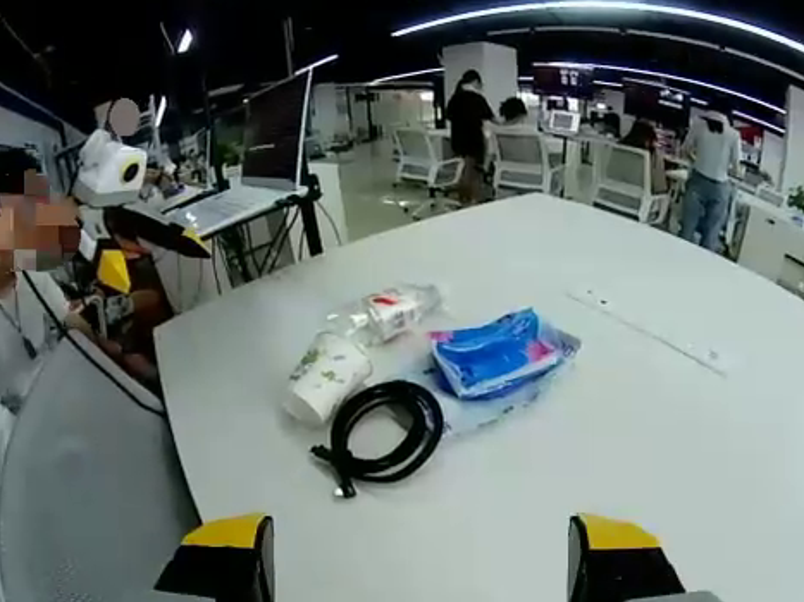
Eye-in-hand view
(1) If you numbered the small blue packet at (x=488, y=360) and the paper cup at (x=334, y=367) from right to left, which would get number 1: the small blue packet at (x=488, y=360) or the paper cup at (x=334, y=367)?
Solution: the small blue packet
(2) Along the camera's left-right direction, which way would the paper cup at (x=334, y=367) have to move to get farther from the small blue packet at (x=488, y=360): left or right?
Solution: left
